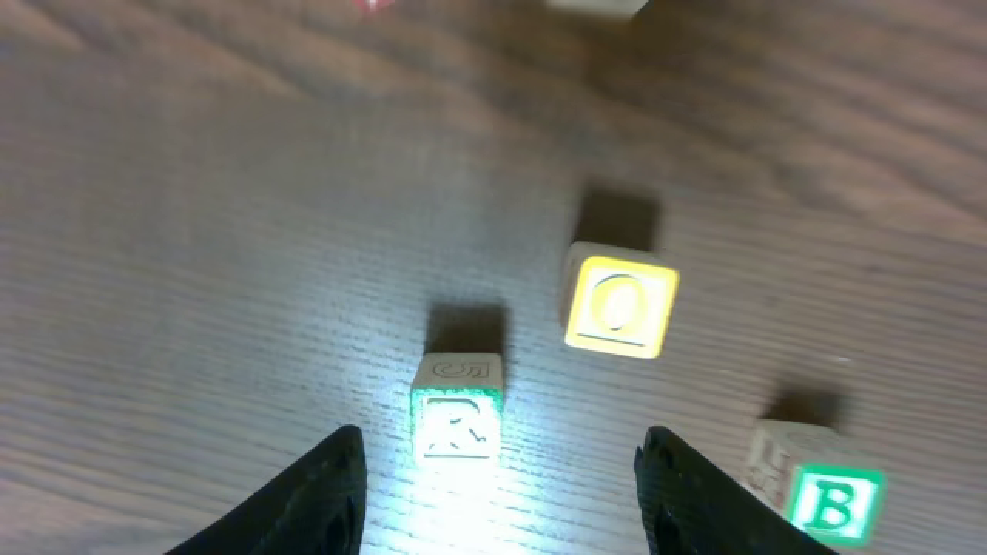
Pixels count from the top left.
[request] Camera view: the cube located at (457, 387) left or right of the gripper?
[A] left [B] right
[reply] [A] left
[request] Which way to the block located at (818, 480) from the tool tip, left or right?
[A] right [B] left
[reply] [A] right
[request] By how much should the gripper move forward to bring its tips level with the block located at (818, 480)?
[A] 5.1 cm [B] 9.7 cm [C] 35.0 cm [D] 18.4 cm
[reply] [A] 5.1 cm
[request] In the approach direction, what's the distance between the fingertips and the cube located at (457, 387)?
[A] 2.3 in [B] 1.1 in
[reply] [A] 2.3 in
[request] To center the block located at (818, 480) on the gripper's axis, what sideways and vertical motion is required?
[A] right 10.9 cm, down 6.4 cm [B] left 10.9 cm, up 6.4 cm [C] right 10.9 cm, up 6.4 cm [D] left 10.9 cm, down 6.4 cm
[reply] [A] right 10.9 cm, down 6.4 cm
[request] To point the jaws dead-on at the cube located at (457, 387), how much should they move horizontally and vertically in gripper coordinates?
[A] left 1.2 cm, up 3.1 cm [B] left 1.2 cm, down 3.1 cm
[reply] [B] left 1.2 cm, down 3.1 cm
